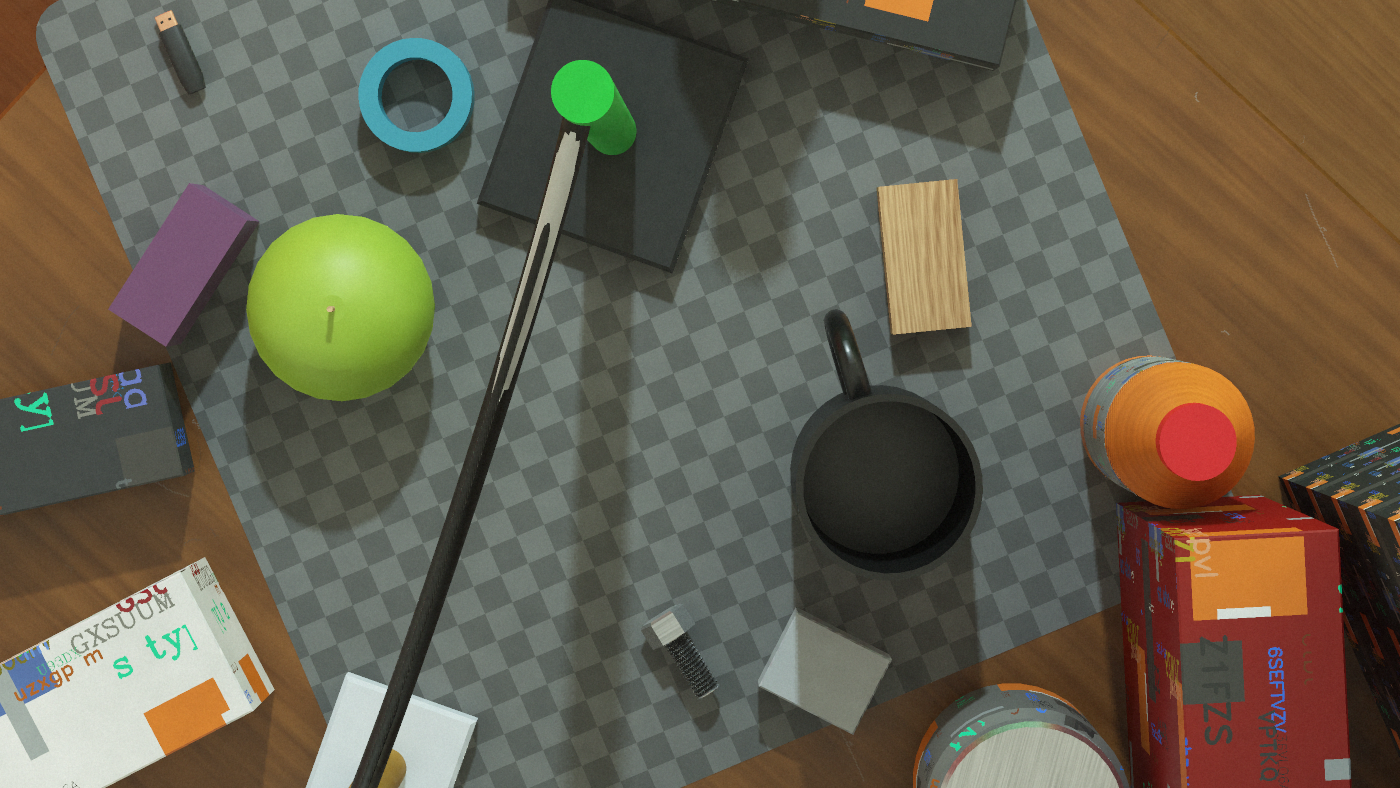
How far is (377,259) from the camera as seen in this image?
60.21 inches

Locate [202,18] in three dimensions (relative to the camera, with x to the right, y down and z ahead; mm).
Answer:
(-215, -162, 1590)

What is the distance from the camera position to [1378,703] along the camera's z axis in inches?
62.65

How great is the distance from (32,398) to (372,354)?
0.151m

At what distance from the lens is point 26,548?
1.599 m

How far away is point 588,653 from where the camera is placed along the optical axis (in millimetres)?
1600

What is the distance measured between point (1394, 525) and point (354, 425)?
0.482 meters

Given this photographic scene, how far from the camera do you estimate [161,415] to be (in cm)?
156.0

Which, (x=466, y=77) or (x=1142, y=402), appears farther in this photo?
(x=466, y=77)

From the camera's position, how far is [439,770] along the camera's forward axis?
1587 mm

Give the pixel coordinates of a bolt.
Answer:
[680, 647]

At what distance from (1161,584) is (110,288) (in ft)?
1.564

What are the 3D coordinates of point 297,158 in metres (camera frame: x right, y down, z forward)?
(-0.174, -0.102, 1.592)

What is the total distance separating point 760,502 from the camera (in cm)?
159.7

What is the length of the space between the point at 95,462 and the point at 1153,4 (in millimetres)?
1135

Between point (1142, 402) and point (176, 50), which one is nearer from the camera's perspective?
point (1142, 402)

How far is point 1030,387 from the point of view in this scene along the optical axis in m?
1.595

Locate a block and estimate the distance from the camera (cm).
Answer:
(924, 256), 157.5 cm

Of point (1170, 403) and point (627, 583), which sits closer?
point (1170, 403)
